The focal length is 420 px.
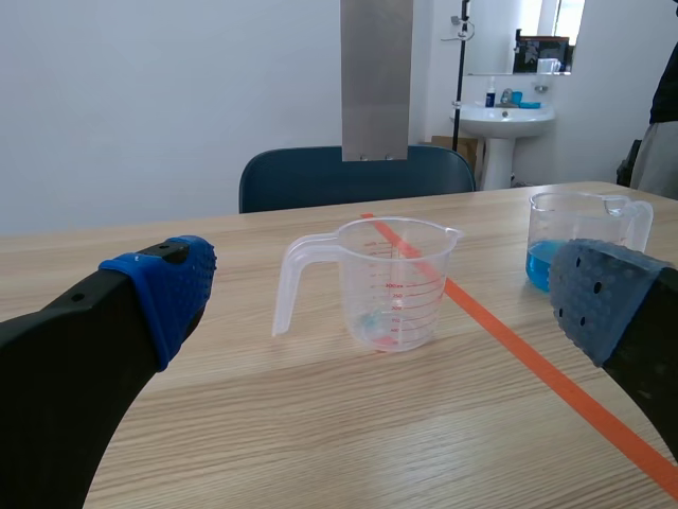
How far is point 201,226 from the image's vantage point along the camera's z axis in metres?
0.607

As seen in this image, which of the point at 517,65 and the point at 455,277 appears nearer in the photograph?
the point at 455,277

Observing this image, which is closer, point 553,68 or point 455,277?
point 455,277

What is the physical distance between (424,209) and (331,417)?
0.466 m

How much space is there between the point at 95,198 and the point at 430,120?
245.6 cm

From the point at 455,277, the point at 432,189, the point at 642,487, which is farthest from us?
the point at 432,189

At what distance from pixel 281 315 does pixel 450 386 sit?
137mm

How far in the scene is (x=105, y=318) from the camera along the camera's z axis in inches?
2.87

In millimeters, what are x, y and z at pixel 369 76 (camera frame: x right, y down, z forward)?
(18, -123, 275)

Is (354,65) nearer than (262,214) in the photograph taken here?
Yes

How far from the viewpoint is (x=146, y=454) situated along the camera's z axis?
0.240 metres

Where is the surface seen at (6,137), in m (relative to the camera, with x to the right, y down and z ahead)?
(-0.696, -0.259, 0.854)

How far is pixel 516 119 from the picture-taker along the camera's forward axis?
8.002 feet

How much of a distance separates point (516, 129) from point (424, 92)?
0.722 meters

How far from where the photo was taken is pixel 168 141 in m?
1.037

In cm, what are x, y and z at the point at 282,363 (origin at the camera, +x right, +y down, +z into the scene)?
(-4.6, 7.7, 31.8)

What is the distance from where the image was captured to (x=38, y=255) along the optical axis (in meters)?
0.509

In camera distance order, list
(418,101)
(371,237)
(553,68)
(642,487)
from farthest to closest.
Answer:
(418,101)
(553,68)
(371,237)
(642,487)

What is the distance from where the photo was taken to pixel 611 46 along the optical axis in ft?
7.939

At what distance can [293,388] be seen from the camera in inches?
11.49

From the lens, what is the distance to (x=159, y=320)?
89mm

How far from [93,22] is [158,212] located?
435 mm

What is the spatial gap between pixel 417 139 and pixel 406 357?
2.869m
